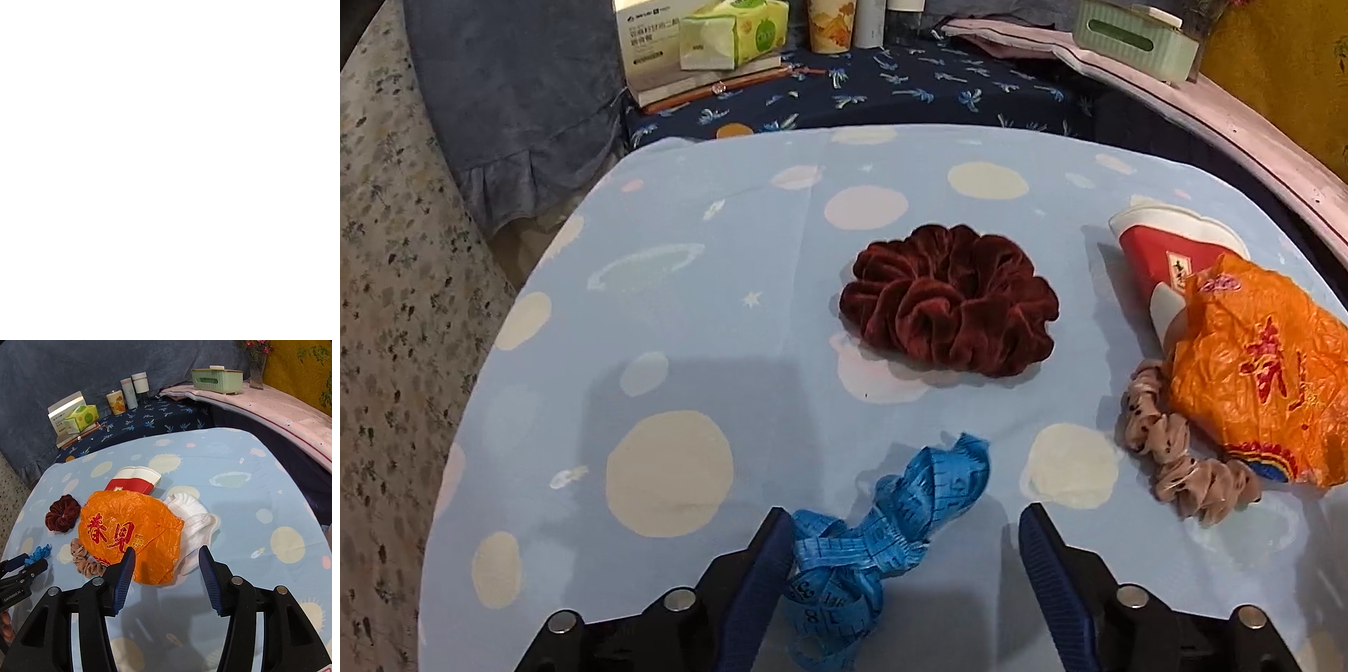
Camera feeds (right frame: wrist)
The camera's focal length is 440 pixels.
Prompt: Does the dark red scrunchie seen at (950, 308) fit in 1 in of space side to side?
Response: No.

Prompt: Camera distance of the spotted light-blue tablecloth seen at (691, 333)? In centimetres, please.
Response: The camera is separated from the spotted light-blue tablecloth seen at (691, 333) by 17.4 cm.

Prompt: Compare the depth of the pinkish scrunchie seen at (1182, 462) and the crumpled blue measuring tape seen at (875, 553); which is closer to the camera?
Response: Between the pinkish scrunchie seen at (1182, 462) and the crumpled blue measuring tape seen at (875, 553), the one that comes first in depth is the crumpled blue measuring tape.

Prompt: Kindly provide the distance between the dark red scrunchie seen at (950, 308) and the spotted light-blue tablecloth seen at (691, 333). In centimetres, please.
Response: The straight-line distance between the dark red scrunchie seen at (950, 308) and the spotted light-blue tablecloth seen at (691, 333) is 11.3 cm.

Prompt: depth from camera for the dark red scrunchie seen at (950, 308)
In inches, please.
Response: The depth of the dark red scrunchie seen at (950, 308) is 5.8 in.

